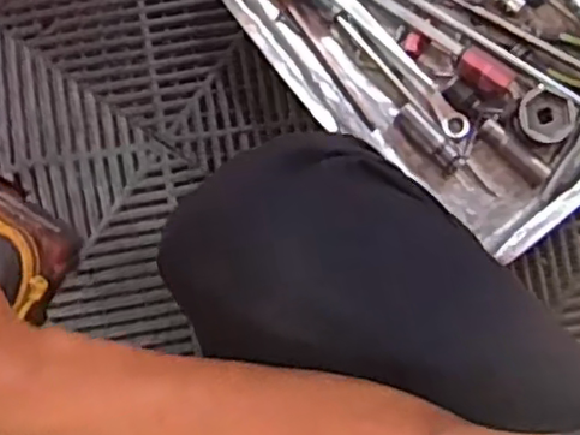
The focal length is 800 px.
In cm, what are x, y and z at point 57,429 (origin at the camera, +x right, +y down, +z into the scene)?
(-10.2, 9.4, 37.9)

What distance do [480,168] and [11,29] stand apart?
0.471 meters

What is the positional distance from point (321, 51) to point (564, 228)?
0.293 meters

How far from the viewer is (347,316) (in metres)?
0.421

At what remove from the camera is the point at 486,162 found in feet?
2.523

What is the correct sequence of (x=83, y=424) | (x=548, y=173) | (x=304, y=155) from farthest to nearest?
(x=548, y=173) > (x=304, y=155) > (x=83, y=424)

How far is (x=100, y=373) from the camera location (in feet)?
1.282

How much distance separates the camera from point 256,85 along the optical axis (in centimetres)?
78.0

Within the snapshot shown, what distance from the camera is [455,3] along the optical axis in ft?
2.454

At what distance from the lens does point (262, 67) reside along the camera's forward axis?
77.7 cm

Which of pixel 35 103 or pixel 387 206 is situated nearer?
pixel 387 206

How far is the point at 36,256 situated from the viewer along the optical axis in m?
0.473

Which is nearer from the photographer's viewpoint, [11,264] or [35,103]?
[11,264]

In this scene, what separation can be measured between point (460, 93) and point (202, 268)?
15.38 inches

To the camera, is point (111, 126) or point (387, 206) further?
point (111, 126)

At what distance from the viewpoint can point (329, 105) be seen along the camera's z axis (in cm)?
74.7

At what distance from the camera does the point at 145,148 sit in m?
0.785

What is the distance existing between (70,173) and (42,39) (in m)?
0.134

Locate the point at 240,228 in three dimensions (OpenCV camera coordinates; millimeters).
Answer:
(-25, 6, 433)

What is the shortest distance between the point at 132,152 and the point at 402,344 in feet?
1.442

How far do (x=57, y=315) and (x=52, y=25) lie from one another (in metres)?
0.276

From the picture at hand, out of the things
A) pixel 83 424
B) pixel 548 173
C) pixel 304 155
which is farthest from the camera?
pixel 548 173

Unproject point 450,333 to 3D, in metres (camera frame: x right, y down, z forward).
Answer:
(0.087, 0.063, 0.432)
